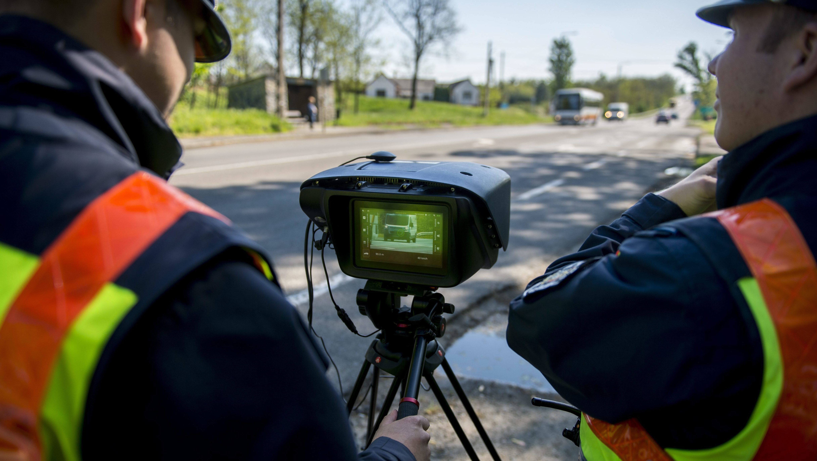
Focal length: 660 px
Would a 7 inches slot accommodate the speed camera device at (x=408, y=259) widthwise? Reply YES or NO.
NO

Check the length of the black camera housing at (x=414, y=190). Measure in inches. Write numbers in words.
fourteen inches

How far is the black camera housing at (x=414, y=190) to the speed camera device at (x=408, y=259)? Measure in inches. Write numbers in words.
five inches

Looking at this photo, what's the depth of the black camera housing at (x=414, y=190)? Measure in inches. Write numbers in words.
forty-four inches

